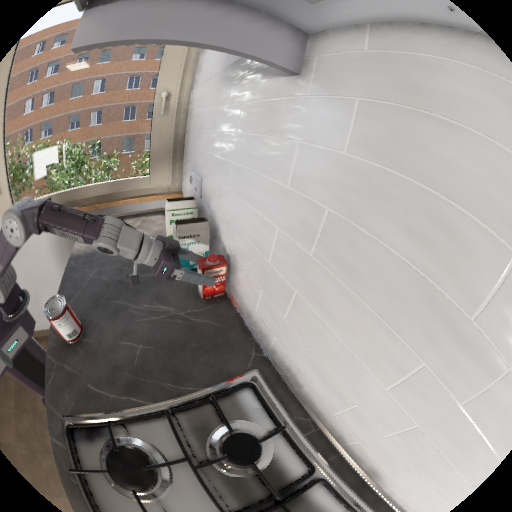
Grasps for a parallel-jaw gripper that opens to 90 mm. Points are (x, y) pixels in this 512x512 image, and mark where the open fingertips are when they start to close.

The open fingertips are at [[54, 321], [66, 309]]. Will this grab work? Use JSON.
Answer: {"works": false, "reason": "too_narrow"}

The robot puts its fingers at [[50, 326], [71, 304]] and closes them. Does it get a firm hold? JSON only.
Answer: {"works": true}

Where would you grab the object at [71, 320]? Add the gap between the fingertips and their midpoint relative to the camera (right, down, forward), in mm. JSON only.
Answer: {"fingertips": [[49, 325], [71, 304]], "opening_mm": 90, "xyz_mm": [-484, 145, 286]}

